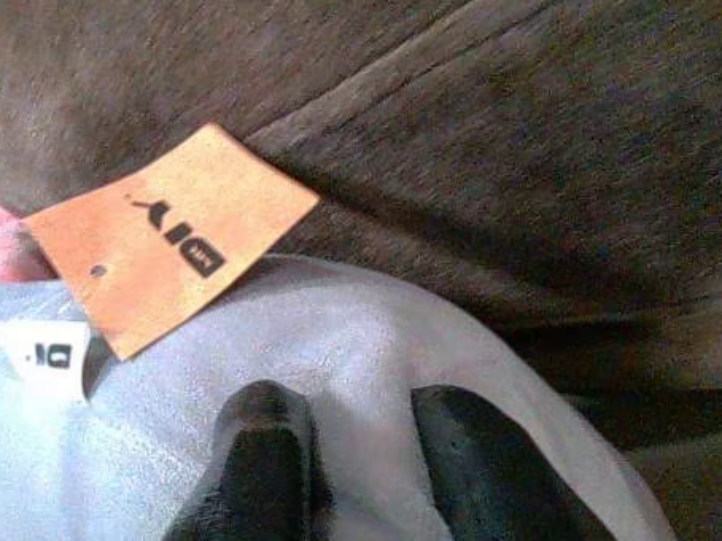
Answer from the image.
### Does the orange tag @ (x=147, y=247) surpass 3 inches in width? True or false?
false

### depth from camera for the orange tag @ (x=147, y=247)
14.9 centimeters

